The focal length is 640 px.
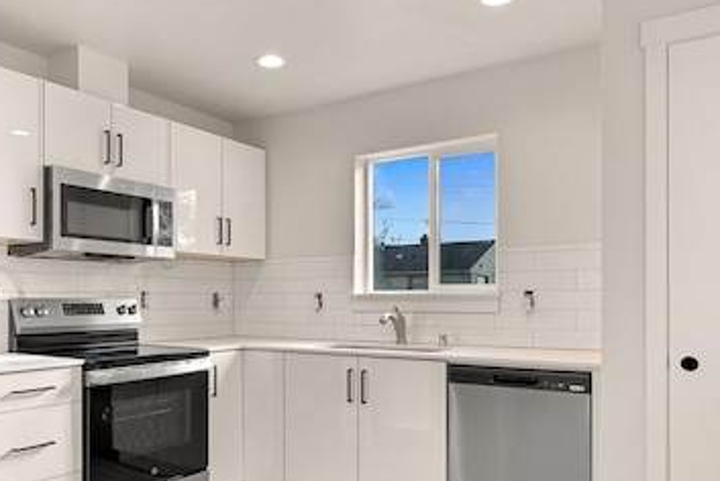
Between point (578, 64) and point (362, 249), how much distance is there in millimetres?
1578

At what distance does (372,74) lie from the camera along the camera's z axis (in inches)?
149

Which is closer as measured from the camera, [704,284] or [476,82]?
[704,284]

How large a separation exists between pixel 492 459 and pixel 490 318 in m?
0.93

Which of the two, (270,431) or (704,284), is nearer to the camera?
(704,284)

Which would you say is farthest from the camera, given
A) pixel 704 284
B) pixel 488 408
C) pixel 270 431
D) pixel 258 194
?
pixel 258 194

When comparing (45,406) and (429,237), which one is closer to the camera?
(45,406)

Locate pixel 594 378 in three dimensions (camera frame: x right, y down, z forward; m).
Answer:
(0.94, 0.57, 2.65)

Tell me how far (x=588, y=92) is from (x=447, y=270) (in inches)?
46.7

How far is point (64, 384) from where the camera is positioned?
2.54 m

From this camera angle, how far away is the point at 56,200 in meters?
2.83

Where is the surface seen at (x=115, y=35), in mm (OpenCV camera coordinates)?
(-1197, -989, 3101)

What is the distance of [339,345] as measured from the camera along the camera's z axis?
3.76 metres

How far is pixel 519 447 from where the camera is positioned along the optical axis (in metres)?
2.77

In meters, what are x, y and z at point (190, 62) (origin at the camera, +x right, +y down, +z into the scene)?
(-0.93, -0.96, 3.48)

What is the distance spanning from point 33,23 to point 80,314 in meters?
1.41

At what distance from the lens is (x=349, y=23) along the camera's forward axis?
3078 mm

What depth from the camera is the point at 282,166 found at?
173 inches

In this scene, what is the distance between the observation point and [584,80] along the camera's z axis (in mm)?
3457

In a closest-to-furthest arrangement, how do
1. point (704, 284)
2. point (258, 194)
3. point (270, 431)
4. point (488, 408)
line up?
1. point (704, 284)
2. point (488, 408)
3. point (270, 431)
4. point (258, 194)

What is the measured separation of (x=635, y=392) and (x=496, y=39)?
184 centimetres

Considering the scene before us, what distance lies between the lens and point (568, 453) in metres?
2.67

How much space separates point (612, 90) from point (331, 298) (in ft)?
7.12
